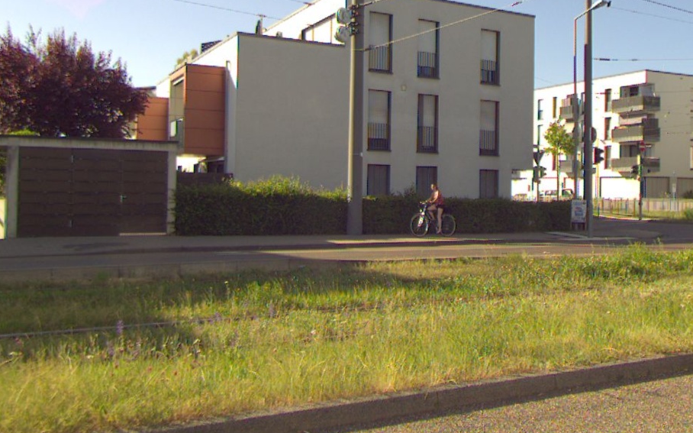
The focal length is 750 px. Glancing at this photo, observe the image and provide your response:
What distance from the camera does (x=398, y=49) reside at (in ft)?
96.9

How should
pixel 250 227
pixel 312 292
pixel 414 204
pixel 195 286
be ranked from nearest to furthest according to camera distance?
pixel 312 292 < pixel 195 286 < pixel 250 227 < pixel 414 204

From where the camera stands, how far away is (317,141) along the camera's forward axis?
91.7ft

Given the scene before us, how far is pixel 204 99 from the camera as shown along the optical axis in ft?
89.3

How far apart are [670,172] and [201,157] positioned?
5827cm

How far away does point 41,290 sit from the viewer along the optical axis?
402 inches

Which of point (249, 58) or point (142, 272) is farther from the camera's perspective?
point (249, 58)

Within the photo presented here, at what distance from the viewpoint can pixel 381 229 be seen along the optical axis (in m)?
24.7

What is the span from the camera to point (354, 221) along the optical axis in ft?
79.1

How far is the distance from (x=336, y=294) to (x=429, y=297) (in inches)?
47.5

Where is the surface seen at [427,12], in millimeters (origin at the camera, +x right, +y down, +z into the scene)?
(3320, -7989, 30118)

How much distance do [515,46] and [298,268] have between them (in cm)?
2232

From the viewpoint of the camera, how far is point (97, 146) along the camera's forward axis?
2102 centimetres

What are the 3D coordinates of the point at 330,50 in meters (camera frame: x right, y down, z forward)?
(-0.59, -5.98, 28.04)

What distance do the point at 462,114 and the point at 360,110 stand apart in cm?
484

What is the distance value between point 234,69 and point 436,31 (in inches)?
349

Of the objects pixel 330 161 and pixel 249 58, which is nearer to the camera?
pixel 249 58

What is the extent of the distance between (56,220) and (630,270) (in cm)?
1501

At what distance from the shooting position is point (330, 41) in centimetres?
2807

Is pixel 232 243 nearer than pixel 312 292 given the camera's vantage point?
No

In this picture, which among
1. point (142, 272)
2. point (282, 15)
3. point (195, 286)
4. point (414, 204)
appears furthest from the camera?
point (282, 15)

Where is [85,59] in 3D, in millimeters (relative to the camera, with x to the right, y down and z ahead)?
(-9572, -5580, 28089)

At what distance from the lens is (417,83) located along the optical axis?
98.4 ft
